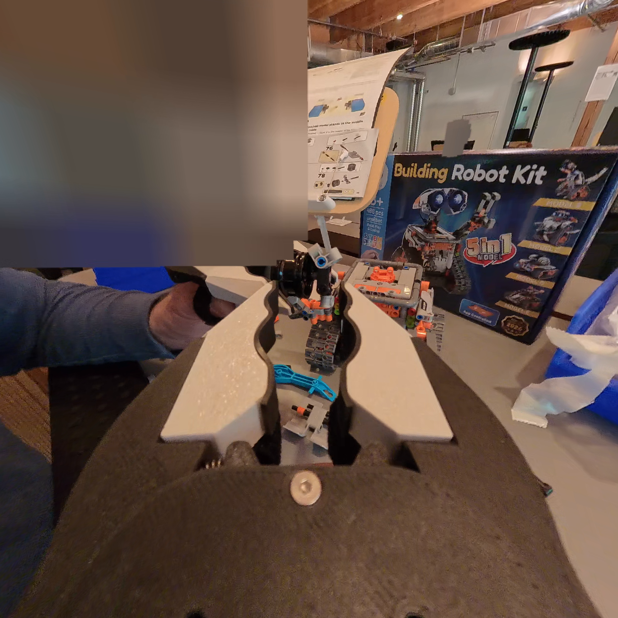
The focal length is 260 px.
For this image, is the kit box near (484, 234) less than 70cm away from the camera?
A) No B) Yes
B)
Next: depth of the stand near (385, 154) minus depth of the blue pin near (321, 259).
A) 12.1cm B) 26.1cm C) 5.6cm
B)
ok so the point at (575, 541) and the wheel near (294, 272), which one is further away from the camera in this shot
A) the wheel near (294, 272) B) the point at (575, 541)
B)
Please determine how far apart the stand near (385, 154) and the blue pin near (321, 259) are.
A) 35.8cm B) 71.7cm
A)
